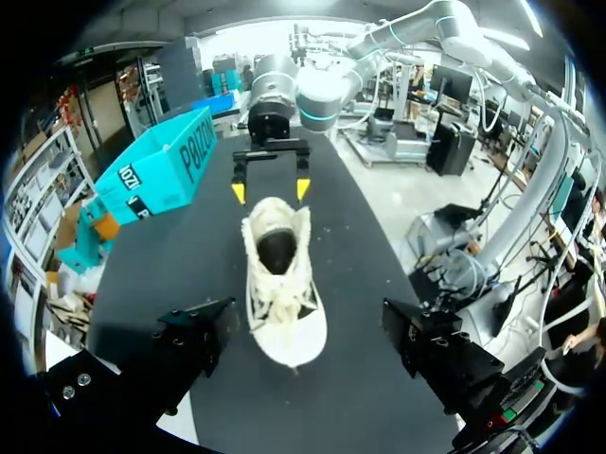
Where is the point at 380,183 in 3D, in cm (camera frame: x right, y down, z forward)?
(65.5, -43.9, 170.5)

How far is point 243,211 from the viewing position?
401 mm

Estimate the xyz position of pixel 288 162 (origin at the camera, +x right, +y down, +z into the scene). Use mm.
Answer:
(-55, -195, 532)

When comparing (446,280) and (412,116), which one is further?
(412,116)

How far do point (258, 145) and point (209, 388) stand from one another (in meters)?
0.394

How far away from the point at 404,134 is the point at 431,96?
2.077ft

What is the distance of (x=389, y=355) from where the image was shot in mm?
221

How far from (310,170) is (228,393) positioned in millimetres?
501

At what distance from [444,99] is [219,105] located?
7.616 ft

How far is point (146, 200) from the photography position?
36.6 cm

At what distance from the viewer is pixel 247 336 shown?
24.2 centimetres

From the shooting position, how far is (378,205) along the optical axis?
4.921 ft

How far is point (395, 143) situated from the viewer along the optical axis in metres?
1.716

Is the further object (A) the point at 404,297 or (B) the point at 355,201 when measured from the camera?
(B) the point at 355,201

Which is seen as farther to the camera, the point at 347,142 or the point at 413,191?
the point at 347,142

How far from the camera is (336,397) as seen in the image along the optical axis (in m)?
0.187

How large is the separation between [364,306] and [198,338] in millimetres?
254

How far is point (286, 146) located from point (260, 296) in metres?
0.243

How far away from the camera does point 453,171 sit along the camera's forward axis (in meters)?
1.846

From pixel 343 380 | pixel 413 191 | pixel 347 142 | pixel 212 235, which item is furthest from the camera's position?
pixel 347 142

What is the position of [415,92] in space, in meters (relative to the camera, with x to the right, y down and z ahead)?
(1.317, -1.724, 1.749)

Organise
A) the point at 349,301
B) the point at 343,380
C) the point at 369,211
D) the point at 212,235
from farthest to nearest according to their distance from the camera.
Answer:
the point at 369,211 → the point at 212,235 → the point at 349,301 → the point at 343,380

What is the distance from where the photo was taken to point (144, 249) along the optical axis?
1.089 feet
